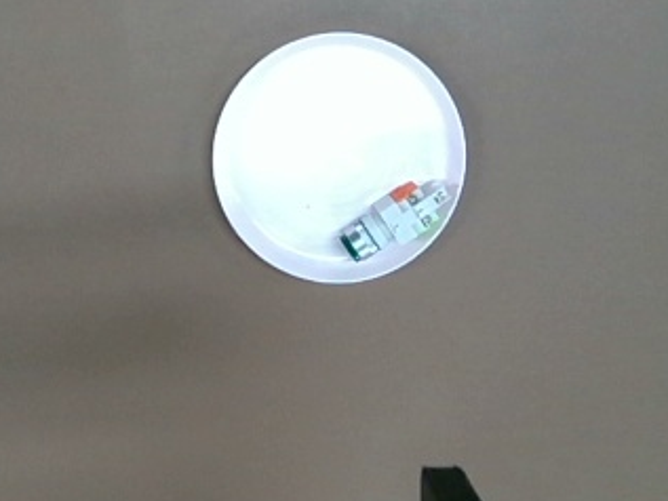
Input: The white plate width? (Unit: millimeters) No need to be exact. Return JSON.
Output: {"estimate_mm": 185}
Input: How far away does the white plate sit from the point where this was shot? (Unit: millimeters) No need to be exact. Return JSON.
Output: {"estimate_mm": 605}
